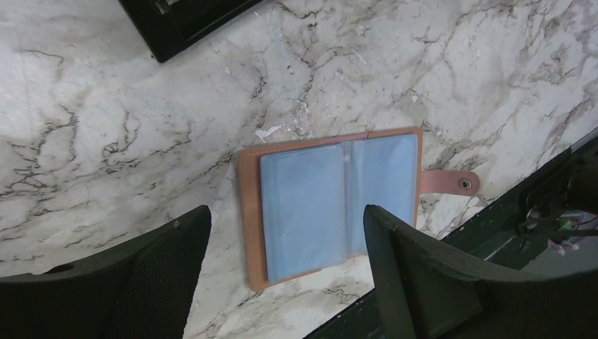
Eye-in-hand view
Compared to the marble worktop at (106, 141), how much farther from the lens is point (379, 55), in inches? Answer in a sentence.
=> The distance from the camera to point (379, 55) exceeds that to the marble worktop at (106, 141) by 2.5 inches.
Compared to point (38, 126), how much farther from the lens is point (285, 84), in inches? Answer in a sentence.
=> The distance from the camera to point (285, 84) exceeds that to point (38, 126) by 2.0 inches.
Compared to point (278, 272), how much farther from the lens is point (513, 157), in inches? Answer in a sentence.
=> The distance from the camera to point (513, 157) exceeds that to point (278, 272) by 4.5 inches.
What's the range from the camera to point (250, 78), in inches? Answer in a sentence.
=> The scene depth at point (250, 78) is 7.4 inches.
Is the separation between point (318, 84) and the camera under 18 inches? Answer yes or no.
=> Yes
